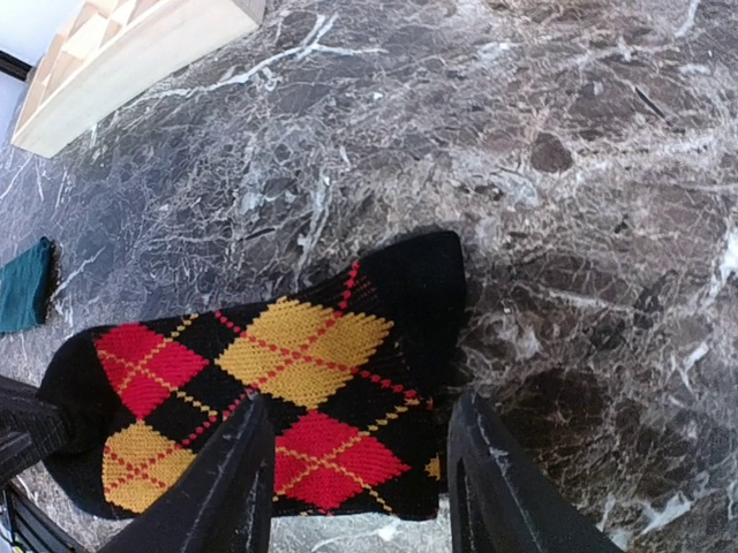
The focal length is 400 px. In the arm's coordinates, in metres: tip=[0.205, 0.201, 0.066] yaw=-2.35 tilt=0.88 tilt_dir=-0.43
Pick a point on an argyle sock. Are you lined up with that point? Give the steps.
Argyle sock: at (347, 356)
Going straight down, the gripper lands at: (411, 400)
Gap right in the image: about -0.018 m
Gap up in the image: about 0.014 m
Image right, in the arm's axes = (cos(yaw), sin(yaw)) = (cos(-2.35), sin(-2.35)) = (-0.703, -0.711)
Image up, in the arm's axes = (-sin(yaw), cos(yaw)) = (0.711, -0.703)
Move = gap right * image right + gap up * image up = -0.018 * (-0.703, -0.711) + 0.014 * (0.711, -0.703) = (0.023, 0.003) m
Goal = tip + move = (0.205, 0.201) + (0.023, 0.003) = (0.228, 0.204) m
Length of the move = sqrt(0.023^2 + 0.003^2) = 0.023 m
Lined up (within 0.02 m)? 0.023 >= 0.02, so no
